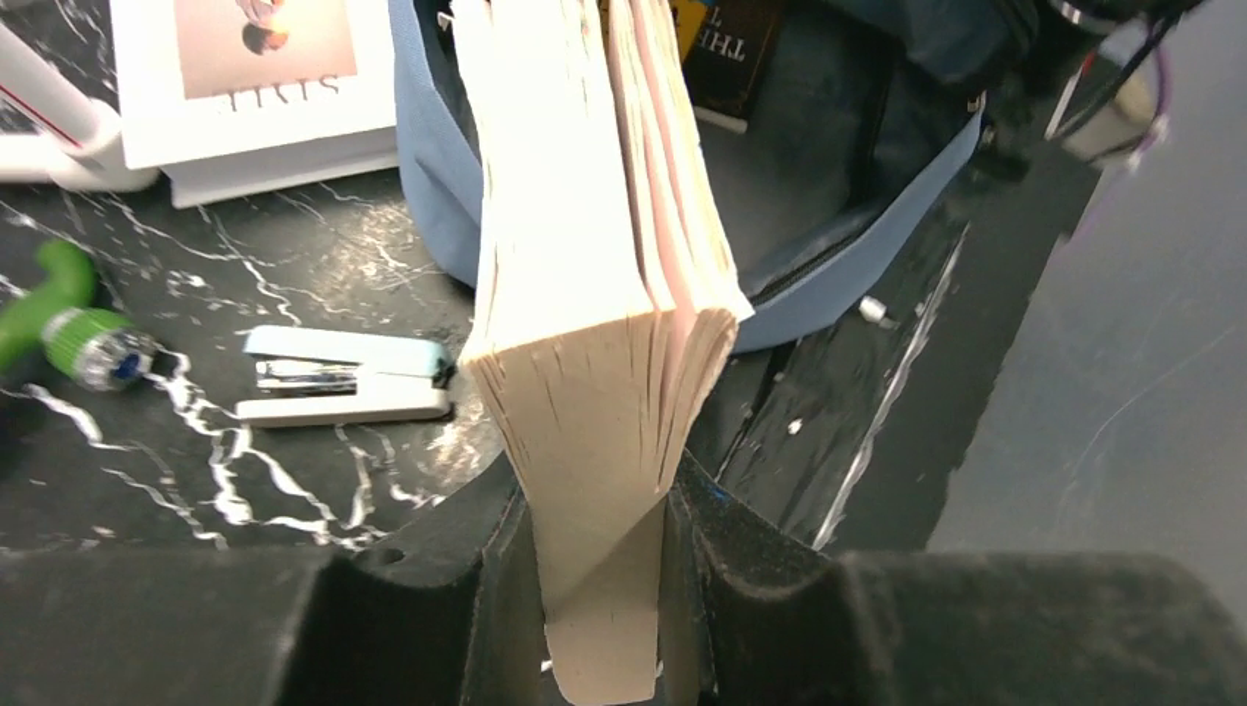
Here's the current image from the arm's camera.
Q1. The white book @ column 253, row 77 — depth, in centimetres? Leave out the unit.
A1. 34.6

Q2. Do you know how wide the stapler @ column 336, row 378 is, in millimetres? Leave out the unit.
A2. 46

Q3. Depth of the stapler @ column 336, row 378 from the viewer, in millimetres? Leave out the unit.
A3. 326

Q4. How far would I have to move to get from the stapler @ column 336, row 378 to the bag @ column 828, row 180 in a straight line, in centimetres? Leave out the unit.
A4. 30.4

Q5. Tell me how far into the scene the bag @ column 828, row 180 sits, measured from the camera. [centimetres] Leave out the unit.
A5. 38.4

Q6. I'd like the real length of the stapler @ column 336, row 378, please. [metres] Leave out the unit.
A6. 0.096

